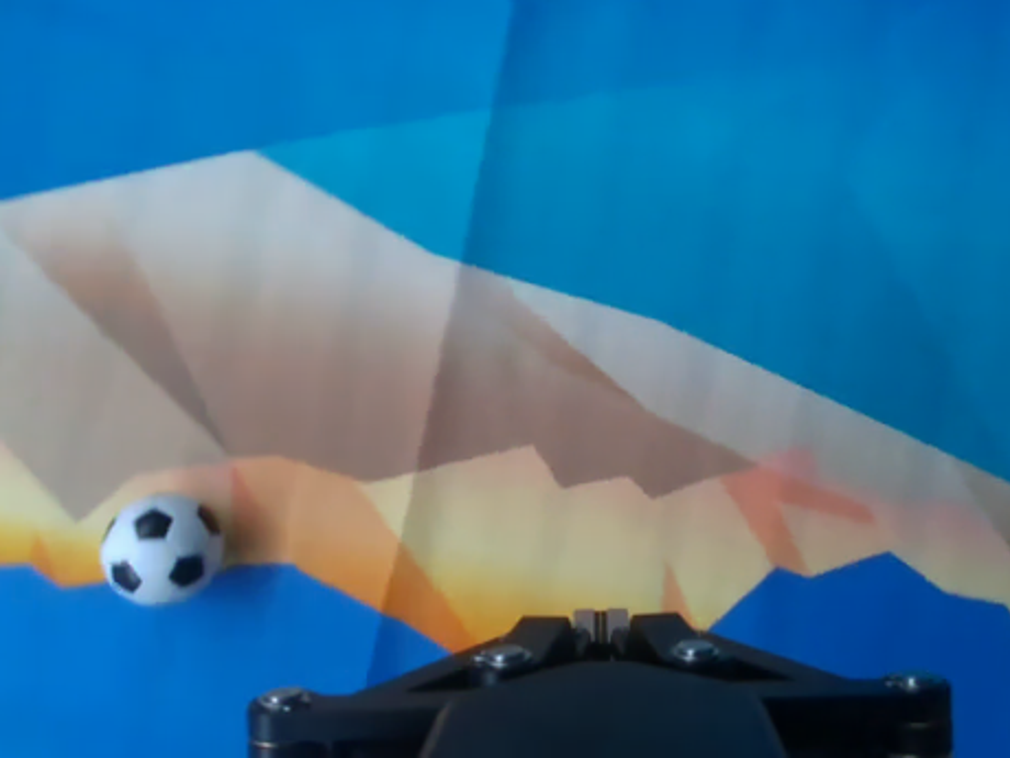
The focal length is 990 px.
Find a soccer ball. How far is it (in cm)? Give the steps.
Location: (161, 548)
Endpoints: (162, 495), (162, 603)
Apparent size = 603 − 495 = 108 px
Real size ≈ 3.3 cm
Depth = focal length × real size ÷ apparent size = 990 × 3.3 ÷ 108 = 30.2 cm
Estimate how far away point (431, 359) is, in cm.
34.3
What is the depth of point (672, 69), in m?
0.351
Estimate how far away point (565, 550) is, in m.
0.340
